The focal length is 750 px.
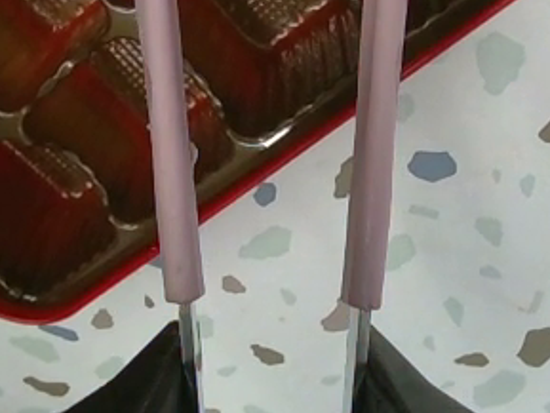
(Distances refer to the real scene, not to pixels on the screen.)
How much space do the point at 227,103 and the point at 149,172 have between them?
0.133 ft

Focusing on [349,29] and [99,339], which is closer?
[349,29]

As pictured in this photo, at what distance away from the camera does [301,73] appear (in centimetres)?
20.1

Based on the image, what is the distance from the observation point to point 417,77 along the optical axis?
0.763ft

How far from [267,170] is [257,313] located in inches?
4.53

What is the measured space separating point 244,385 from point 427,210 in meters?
0.111

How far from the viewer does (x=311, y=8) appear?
21.8cm

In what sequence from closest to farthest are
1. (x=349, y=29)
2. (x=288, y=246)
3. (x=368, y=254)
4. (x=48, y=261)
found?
(x=368, y=254) → (x=349, y=29) → (x=48, y=261) → (x=288, y=246)

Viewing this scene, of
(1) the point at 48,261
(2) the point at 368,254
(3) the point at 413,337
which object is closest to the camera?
(2) the point at 368,254

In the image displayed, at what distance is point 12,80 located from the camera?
0.197 metres

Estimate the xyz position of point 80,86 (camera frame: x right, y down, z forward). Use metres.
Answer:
(-0.056, -0.034, 0.218)

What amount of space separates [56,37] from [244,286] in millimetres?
113

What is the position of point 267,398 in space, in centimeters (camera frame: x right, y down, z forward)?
(-0.3, 8.2, 31.5)

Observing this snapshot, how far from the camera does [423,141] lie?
0.802ft

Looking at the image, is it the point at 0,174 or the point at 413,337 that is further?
the point at 413,337

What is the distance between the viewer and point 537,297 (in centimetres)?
27.9

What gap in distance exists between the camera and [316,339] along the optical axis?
0.968 ft

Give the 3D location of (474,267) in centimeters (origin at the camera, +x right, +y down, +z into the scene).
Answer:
(7.3, 2.2, 27.2)

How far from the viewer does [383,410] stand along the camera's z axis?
10.4 centimetres

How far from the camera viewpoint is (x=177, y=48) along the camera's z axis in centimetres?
11.7

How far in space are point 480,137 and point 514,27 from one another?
0.122 feet

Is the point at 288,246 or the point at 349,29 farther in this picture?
the point at 288,246

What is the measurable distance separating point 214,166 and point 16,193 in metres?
0.079
